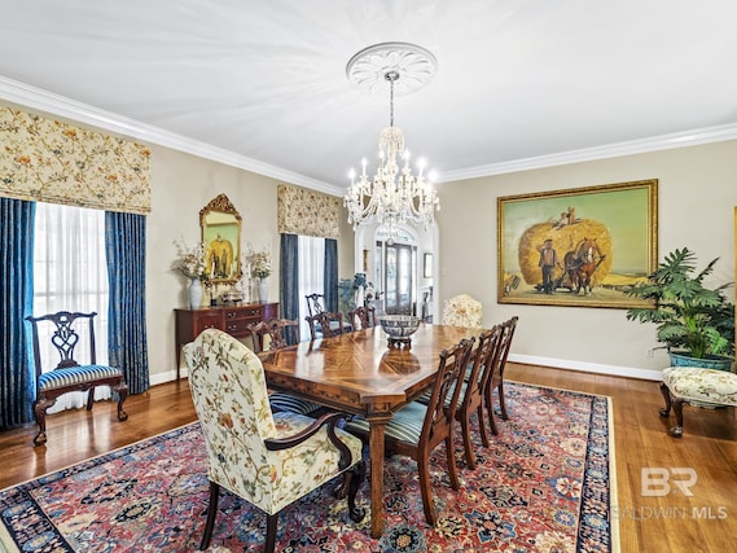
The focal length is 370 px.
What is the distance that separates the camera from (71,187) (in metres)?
3.34

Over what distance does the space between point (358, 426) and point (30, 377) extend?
3046 mm

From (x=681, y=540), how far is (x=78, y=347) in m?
4.72

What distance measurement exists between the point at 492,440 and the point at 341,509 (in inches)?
55.6

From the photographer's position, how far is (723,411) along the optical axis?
359 centimetres

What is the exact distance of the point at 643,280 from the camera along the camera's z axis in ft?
15.1

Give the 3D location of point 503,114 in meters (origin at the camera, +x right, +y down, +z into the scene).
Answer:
(1.32, -1.60, 3.72)

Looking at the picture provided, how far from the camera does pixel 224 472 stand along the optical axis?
1705 mm

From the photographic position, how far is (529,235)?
5.30 m

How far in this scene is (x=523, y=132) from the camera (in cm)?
422

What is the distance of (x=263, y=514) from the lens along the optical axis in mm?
1995

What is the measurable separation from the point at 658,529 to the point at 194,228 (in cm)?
482

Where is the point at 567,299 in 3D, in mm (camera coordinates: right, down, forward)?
(2651, 312, 5051)

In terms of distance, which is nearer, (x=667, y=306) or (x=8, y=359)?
(x=8, y=359)

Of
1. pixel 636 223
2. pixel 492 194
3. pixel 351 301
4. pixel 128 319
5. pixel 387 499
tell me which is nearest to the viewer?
pixel 387 499

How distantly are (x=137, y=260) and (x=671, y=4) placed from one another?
4.78 meters

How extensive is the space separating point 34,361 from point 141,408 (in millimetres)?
963

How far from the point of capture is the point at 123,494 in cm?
214

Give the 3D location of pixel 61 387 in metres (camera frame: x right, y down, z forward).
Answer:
(-2.43, 0.88, 2.86)

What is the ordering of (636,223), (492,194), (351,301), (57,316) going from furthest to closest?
1. (351,301)
2. (492,194)
3. (636,223)
4. (57,316)

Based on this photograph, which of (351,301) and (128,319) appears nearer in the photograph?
(128,319)

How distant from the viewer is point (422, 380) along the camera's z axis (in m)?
2.06

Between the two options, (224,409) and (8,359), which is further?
(8,359)
